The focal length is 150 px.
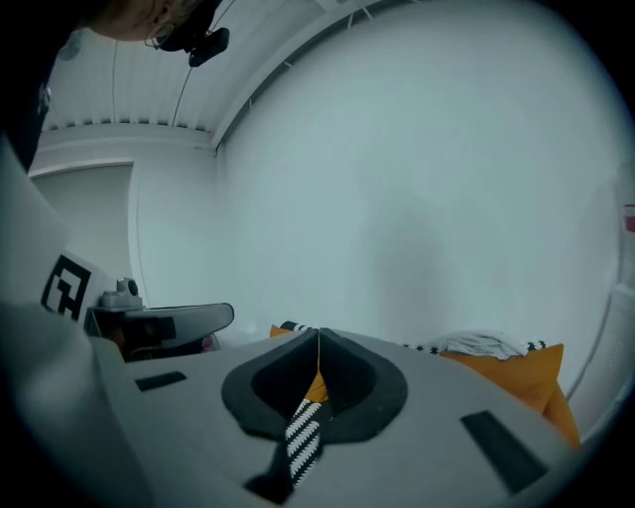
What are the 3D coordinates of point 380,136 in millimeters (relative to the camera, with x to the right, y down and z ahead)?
(278, -527, 546)

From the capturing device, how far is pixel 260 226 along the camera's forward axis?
1163 mm

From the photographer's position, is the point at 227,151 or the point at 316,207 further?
the point at 227,151

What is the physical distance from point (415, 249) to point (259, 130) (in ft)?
4.938

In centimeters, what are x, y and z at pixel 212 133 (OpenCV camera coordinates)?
(-137.8, -156.8, 139.9)

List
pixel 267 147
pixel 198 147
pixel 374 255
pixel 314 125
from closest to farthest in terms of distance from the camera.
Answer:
pixel 374 255
pixel 314 125
pixel 267 147
pixel 198 147

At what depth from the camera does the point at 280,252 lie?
3.454 feet

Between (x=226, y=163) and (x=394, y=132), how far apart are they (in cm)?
182.5

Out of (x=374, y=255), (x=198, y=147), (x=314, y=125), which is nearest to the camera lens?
(x=374, y=255)

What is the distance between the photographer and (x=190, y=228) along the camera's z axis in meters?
1.306

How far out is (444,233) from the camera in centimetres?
46.8

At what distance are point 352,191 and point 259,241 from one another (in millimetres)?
860

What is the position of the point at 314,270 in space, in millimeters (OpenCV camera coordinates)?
(-27, 100, 884)

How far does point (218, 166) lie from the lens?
151.8cm

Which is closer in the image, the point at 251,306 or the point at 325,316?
the point at 325,316

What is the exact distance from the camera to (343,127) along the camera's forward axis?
639 mm

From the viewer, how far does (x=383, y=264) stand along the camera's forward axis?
2.076 ft

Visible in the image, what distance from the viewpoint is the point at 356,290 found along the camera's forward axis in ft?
2.389

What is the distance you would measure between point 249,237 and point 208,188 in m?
0.951

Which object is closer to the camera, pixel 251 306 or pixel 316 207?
pixel 316 207

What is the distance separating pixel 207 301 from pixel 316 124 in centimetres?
185.6

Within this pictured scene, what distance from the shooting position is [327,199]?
762 millimetres

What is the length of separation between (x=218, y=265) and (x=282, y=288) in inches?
37.77
